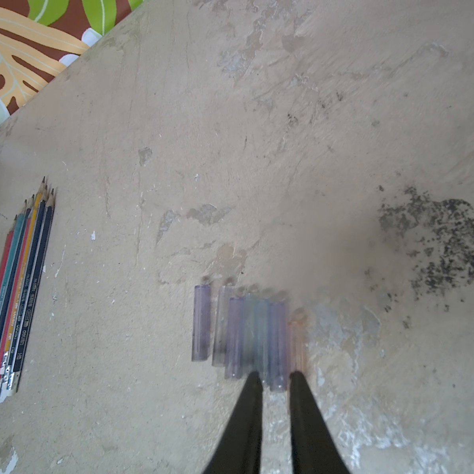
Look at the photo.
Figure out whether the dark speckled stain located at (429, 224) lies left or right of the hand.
right
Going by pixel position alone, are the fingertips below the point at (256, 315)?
yes
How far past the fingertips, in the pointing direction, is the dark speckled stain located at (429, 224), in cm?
7.3 cm
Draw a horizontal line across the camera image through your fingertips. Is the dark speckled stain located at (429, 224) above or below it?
above
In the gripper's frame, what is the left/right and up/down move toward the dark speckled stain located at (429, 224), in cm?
right: 8.6 cm, up: 2.7 cm
